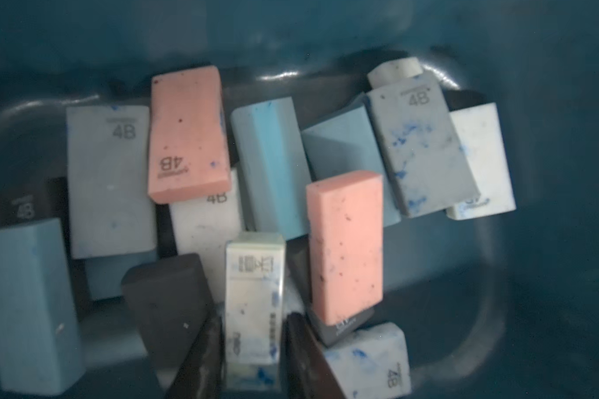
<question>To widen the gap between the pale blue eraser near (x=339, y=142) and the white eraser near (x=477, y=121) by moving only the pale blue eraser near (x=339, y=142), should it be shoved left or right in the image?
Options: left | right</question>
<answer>left</answer>
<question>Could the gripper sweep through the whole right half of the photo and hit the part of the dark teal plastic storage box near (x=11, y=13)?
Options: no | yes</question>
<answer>no</answer>
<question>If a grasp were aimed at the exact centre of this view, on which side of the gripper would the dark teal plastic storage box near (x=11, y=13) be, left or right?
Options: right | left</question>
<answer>left</answer>
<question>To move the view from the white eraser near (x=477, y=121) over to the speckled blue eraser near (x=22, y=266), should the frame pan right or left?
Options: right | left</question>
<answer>left</answer>
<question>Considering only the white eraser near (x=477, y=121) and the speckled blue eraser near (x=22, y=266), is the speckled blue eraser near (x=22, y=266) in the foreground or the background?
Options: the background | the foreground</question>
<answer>the foreground</answer>
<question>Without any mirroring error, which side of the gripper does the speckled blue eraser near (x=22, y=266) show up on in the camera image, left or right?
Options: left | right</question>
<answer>left</answer>
